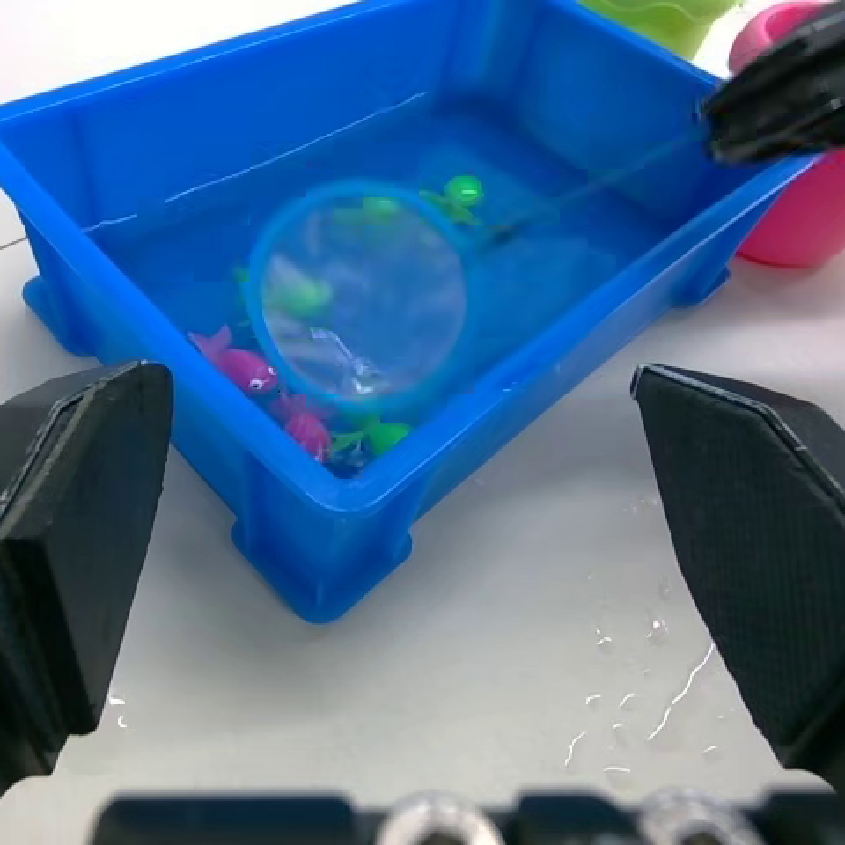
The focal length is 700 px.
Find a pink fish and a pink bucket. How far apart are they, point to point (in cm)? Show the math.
Pink fish: pixel (289, 409), depth ≈ 24.5 cm
Pink bucket: pixel (833, 201), depth ≈ 33.1 cm
Offset across the image ≈ 27.6 cm
Depth offset = 33.1 - 24.5 = 8.6 cm
Total distance = √(offset across the image² + depth offset²) = √(27.6² + 8.6²) = 28.9 cm
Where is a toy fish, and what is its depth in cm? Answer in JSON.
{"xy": [381, 432], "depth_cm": 24.8}
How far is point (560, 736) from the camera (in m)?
0.215
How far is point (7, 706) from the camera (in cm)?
6.1
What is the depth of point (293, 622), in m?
0.223
